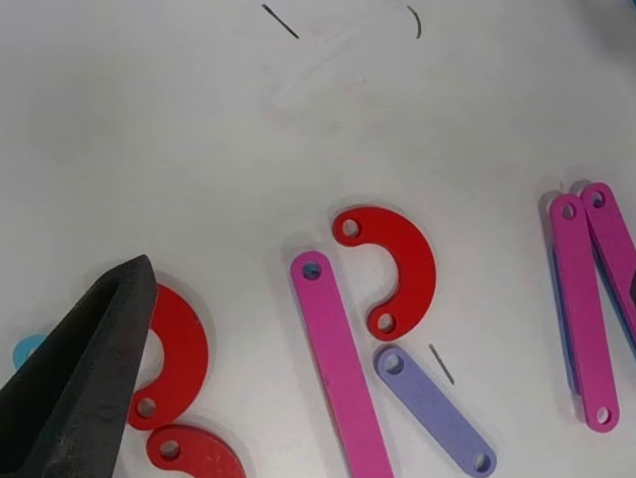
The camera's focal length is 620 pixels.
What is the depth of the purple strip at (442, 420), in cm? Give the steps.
Actual span ≈ 9.1 cm
Edge pixels: (379, 349), (490, 474)
Apparent span = √((490 − 379)² + (474 − 349)²) = 167 px
Depth = focal length × actual span ÷ apparent span = 620 × 9.1 ÷ 167 = 33.8 cm
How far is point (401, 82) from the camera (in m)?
0.320
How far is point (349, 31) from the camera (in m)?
0.314
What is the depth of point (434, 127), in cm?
32.4
